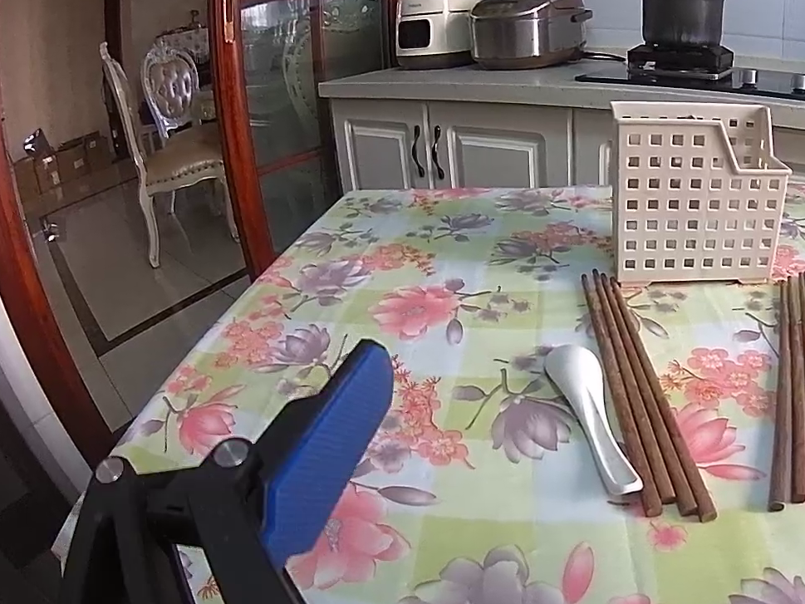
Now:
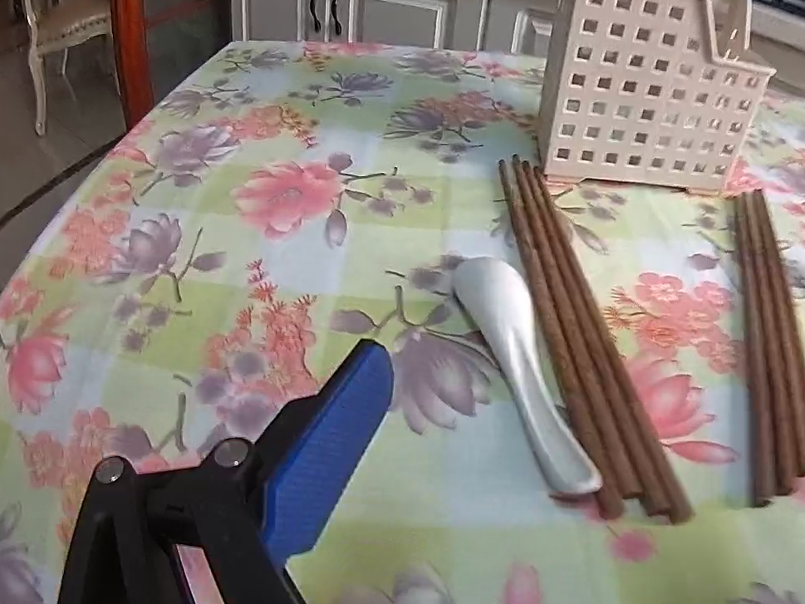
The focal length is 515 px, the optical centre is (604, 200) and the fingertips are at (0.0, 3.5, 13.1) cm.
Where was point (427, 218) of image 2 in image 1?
[525, 321]
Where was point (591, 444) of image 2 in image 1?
[641, 465]
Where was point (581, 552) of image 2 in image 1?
[628, 539]
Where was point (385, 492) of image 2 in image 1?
[488, 499]
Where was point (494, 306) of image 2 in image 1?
[573, 377]
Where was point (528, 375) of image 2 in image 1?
[597, 422]
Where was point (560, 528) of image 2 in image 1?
[613, 523]
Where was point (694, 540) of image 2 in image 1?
[719, 534]
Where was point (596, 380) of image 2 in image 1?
[649, 423]
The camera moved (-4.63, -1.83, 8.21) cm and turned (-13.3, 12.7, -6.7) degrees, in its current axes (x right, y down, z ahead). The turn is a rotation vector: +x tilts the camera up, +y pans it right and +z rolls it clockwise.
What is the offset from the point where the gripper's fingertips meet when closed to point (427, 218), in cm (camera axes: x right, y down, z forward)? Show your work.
In image 1: (525, 321)
Lens distortion: too large to triangulate
Estimated depth ~ 29.5 cm
Right of the camera ~ -10.6 cm
Down from the camera ~ 1.1 cm
Offset = (right, down, depth) - fingertips = (-10.6, 1.1, 29.5) - (0.0, 3.5, 13.1) = (-10.6, -2.4, 16.4) cm
Is that point where the fingertips would close? no
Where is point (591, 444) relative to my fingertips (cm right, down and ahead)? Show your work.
In image 1: (641, 465)
Lens distortion: too large to triangulate
Estimated depth ~ 19.0 cm
Right of the camera ~ -0.5 cm
Down from the camera ~ 9.8 cm
Offset = (right, down, depth) - fingertips = (-0.5, 9.8, 19.0) - (0.0, 3.5, 13.1) = (-0.5, 6.3, 5.9) cm
Is that point where the fingertips would close? no
